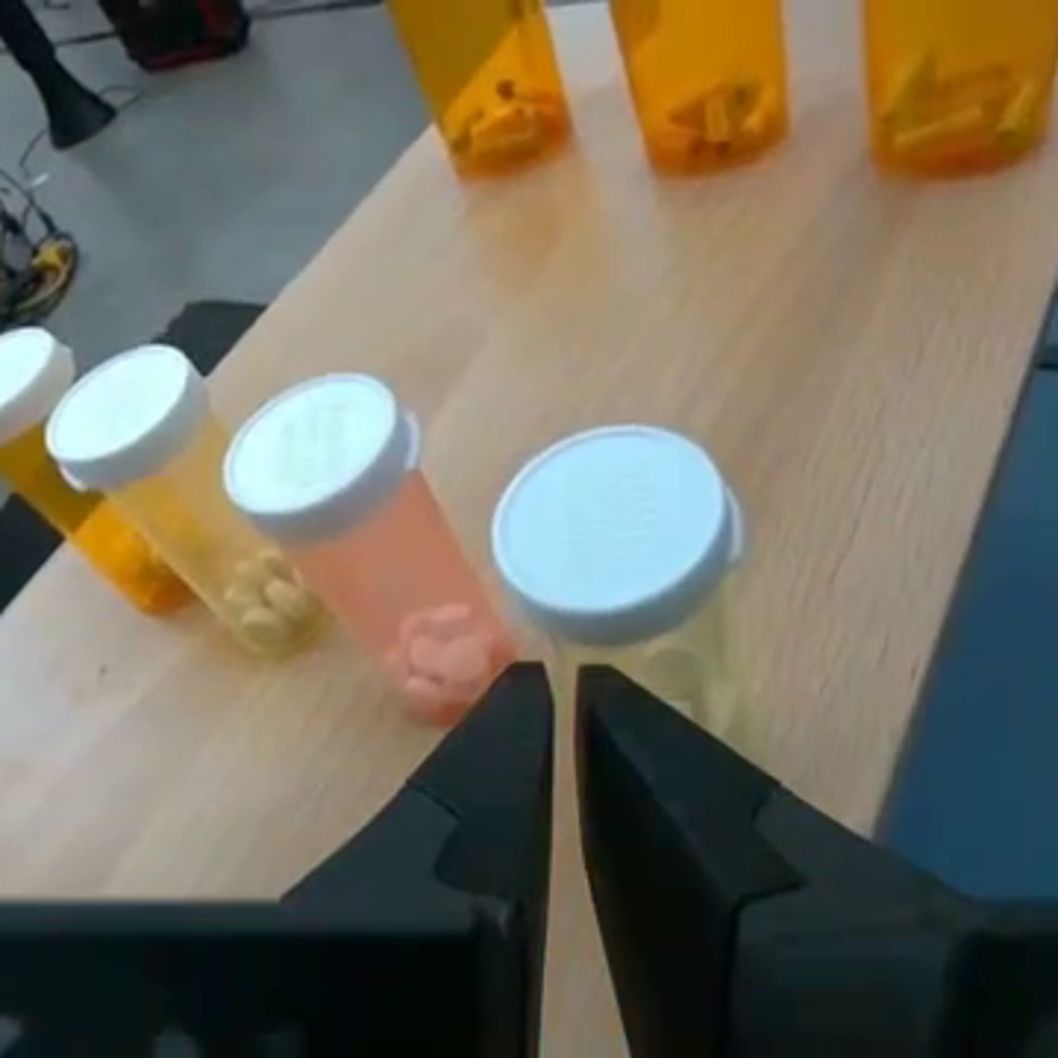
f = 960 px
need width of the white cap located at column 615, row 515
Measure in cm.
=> 2.6 cm
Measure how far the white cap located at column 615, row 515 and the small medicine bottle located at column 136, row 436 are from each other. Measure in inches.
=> 3.2 in
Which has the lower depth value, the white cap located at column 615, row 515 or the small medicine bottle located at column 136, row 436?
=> The white cap
